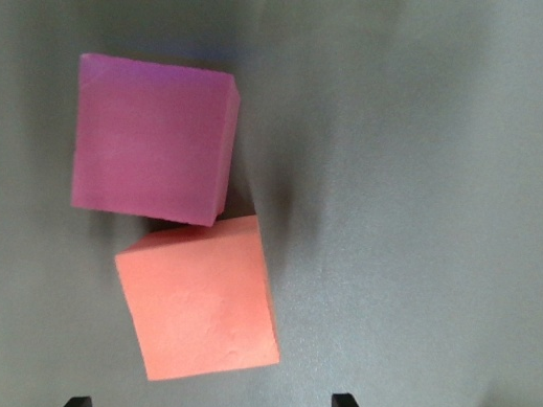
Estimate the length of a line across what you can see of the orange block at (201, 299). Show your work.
Real size ≈ 6.0 cm
Endpoints: (130, 312), (269, 288)
Size in the image = √((269 − 130)² + (312 − 288)²) = 141 px
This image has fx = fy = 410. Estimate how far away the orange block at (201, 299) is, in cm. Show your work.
Distance = focal length × real size / size in the image = 410 × 6.0 / 141 = 17.4 cm
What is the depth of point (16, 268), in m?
0.233
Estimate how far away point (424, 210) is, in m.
0.219
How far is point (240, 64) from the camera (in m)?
0.207
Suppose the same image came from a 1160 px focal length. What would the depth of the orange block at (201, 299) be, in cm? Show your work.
Distance = focal length × real size / size in the image = 1160 × 6.0 / 141 = 49.4 cm
